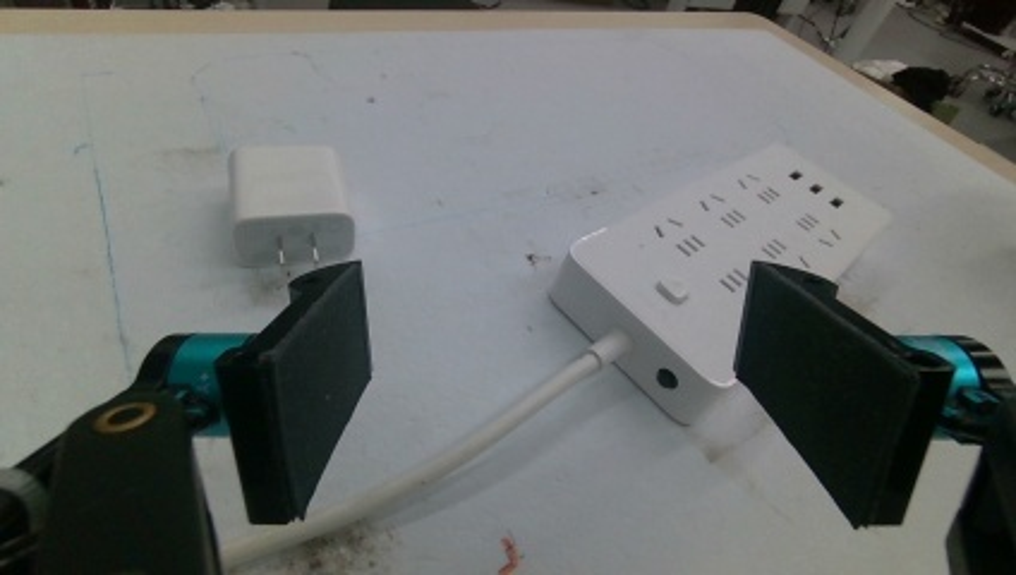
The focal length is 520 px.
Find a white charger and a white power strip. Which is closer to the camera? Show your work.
White charger: pixel (291, 207), depth ≈ 20.6 cm
White power strip: pixel (720, 257), depth ≈ 24.4 cm
Depths: 20.6 < 24.4
Answer: white charger
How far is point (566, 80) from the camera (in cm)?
40.2
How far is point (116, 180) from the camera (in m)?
0.23
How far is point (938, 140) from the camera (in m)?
0.49
